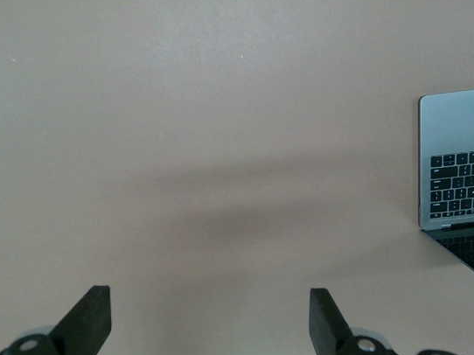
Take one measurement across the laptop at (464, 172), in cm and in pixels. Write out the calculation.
Physical span ≈ 24.1 cm
Edges: (464, 91), (464, 262)
Apparent span = 262 − 91 = 171 px
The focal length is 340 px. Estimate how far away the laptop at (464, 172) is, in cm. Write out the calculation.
Distance = focal length × physical span / apparent span = 340 × 24.1 / 171 = 47.9 cm
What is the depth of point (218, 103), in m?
0.496
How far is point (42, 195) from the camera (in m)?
0.529
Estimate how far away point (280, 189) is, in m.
0.523
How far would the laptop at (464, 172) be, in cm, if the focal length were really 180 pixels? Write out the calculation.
Distance = focal length × physical span / apparent span = 180 × 24.1 / 171 = 25.4 cm
